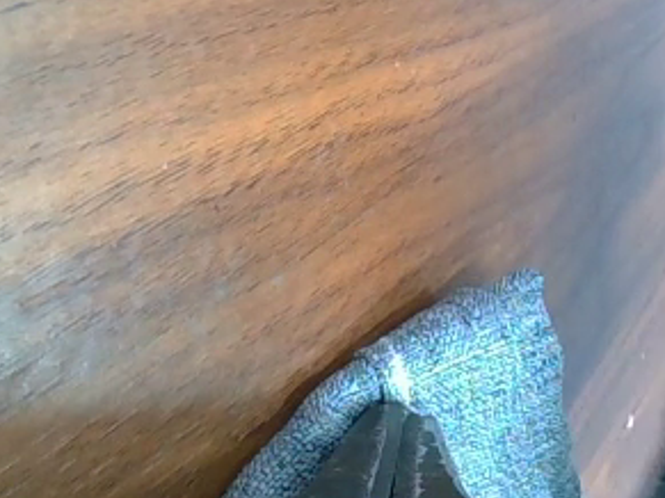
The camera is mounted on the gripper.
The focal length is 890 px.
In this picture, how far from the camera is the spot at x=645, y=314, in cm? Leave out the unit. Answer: 26.8
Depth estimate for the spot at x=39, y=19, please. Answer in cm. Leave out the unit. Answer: 10.4
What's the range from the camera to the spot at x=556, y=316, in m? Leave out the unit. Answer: 0.215
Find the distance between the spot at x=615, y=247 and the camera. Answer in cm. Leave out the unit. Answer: 24.4
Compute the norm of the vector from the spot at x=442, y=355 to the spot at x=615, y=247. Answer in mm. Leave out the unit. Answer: 111
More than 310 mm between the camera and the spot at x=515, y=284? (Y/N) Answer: N
